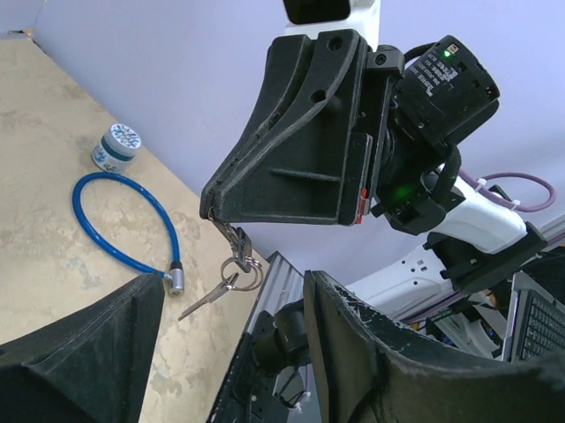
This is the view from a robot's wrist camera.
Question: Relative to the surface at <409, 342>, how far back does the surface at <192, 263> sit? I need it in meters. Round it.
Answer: Approx. 0.61 metres

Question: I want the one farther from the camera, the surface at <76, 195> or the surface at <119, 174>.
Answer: The surface at <119, 174>

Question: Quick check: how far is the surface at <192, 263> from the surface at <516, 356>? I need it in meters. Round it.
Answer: Approx. 0.57 metres

